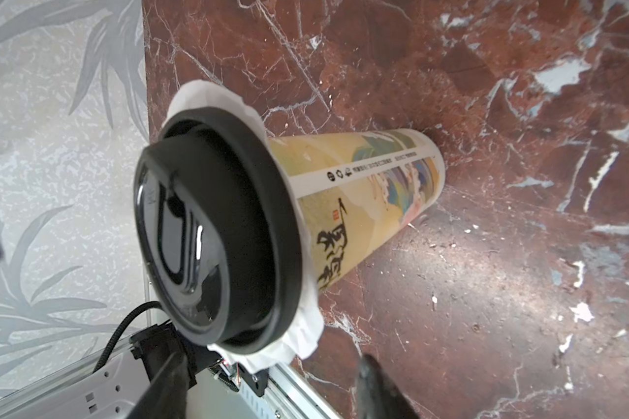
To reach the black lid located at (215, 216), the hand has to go left.
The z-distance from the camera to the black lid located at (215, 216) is 0.096 metres.
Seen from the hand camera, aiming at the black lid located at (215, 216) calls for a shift up.
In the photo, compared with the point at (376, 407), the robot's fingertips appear higher.
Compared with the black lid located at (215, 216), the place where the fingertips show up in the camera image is lower.
